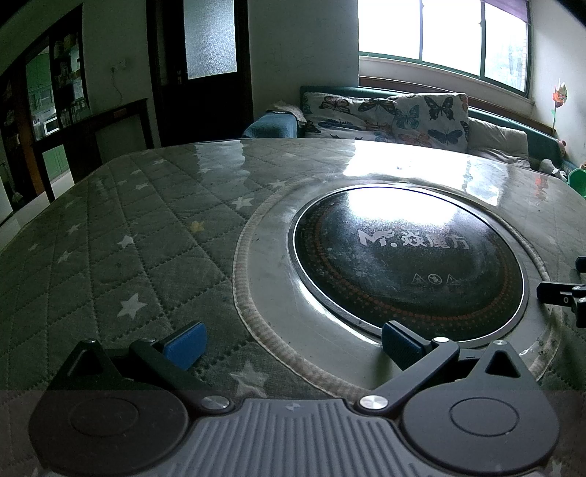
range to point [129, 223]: 27 centimeters
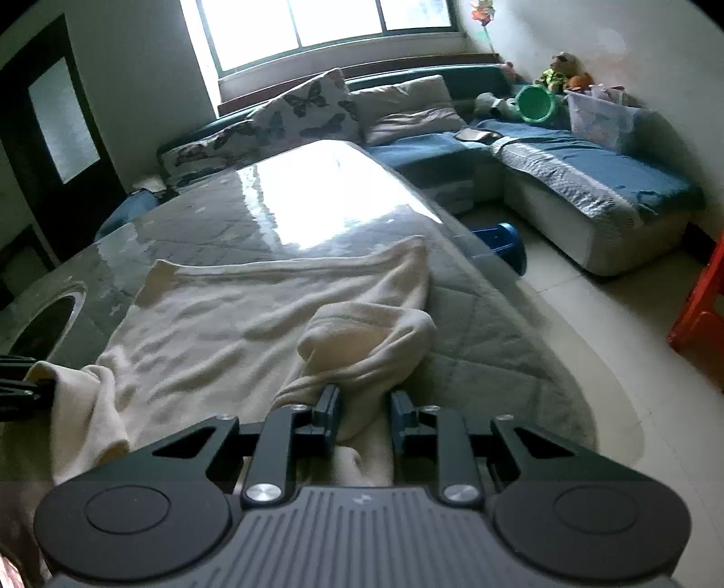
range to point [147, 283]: 29 centimeters
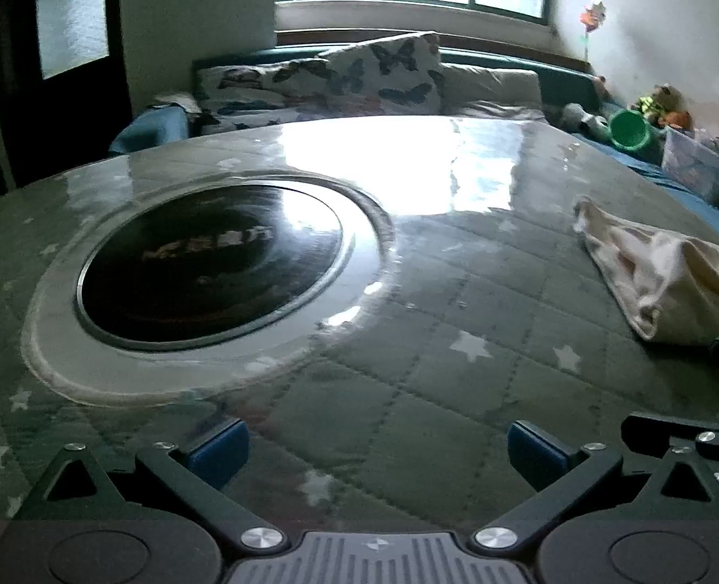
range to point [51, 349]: 21 centimeters
